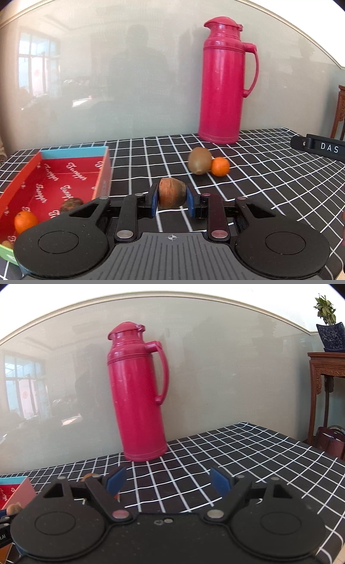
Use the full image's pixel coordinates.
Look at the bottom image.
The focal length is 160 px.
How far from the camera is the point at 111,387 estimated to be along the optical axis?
0.40 m

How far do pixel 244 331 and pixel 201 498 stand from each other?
26.41 inches

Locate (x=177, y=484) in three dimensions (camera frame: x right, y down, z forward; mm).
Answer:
(16, 108, 304)

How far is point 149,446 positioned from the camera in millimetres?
421

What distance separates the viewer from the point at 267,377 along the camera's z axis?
2.038ft

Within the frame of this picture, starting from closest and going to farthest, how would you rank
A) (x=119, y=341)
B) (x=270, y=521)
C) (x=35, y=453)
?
(x=270, y=521), (x=119, y=341), (x=35, y=453)

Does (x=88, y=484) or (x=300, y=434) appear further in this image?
(x=300, y=434)

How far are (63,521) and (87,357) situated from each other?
20.38 inches

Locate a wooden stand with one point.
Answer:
(327, 387)

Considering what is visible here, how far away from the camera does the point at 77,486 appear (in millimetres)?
79

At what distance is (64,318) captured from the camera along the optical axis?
1.188ft

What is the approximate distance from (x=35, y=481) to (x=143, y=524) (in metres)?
0.50

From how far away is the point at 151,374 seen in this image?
39.5 cm

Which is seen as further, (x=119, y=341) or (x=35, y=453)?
(x=35, y=453)

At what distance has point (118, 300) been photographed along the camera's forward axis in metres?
0.40

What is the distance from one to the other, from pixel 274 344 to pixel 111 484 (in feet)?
2.94

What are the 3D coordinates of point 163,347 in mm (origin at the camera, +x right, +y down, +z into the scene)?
(-20, -275, 484)

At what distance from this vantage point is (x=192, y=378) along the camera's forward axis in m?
0.53
